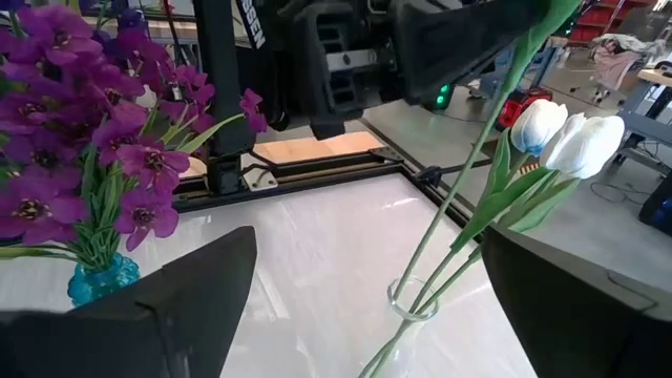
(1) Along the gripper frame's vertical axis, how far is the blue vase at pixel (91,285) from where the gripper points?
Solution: down: 12.5cm
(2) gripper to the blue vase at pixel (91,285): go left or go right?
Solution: left
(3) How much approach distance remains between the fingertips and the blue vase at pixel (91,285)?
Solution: 14.4cm
